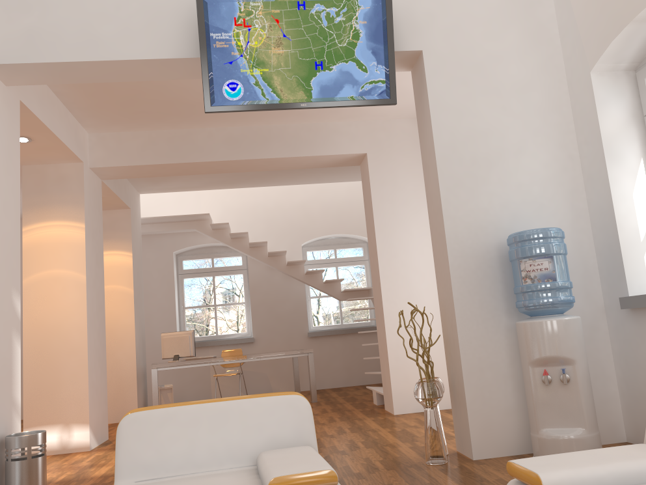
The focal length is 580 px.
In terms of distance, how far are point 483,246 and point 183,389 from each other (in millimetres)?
7200

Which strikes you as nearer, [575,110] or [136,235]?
[575,110]

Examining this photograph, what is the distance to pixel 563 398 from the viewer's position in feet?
11.9

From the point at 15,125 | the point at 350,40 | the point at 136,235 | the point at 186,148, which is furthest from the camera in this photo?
the point at 136,235

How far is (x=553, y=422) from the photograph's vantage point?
3639mm

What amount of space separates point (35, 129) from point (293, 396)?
12.8 feet

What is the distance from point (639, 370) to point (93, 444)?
16.6ft

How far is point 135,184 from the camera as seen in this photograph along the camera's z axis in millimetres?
8634

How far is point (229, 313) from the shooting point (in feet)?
40.3

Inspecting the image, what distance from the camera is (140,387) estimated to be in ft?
27.1

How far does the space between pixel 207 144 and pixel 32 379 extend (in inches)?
121

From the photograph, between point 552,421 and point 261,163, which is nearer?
point 552,421

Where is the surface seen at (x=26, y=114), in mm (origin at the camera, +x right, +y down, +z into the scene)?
(-2510, -1087, 4906)

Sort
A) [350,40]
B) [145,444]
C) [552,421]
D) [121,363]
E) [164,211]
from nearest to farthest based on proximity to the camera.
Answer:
[145,444]
[552,421]
[350,40]
[121,363]
[164,211]

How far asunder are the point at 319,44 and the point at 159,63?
46.6 inches

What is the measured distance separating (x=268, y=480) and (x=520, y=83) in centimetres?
355

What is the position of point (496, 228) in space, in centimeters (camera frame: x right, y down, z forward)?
(126, -10, 420)

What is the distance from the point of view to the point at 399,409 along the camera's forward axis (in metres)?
6.33

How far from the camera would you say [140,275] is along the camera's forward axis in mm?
8810

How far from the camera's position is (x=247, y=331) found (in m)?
10.5

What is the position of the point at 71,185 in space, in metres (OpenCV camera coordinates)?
(-2.69, -0.61, 6.19)

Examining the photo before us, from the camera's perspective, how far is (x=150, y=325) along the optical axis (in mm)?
10042

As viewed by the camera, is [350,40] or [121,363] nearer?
[350,40]
